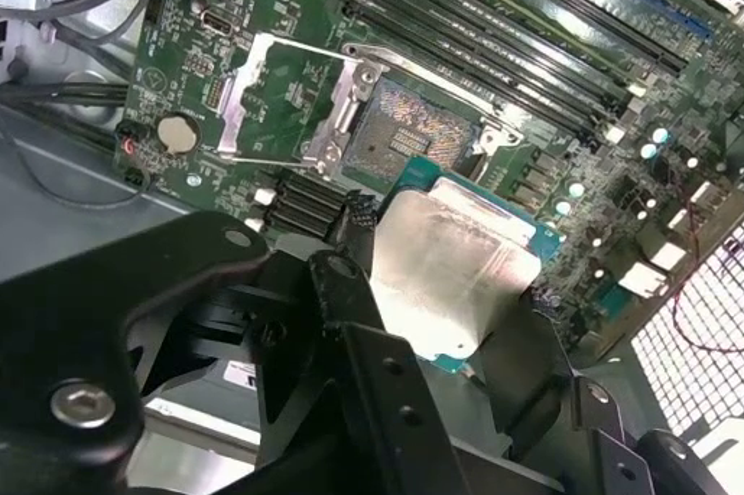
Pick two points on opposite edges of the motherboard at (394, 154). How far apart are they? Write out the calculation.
Real size ~ 32.9 cm
Edge pixels: (117, 154), (724, 154)
Size in pixels = 724 - 117 = 607 px
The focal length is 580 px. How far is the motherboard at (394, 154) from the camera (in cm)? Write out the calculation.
Depth = focal length * real size / size in pixels = 580 * 32.9 / 607 = 31.4 cm
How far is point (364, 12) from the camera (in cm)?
26.9
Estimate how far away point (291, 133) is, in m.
0.306
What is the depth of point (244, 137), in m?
0.308
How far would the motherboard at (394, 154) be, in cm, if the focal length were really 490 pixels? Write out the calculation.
Depth = focal length * real size / size in pixels = 490 * 32.9 / 607 = 26.6 cm
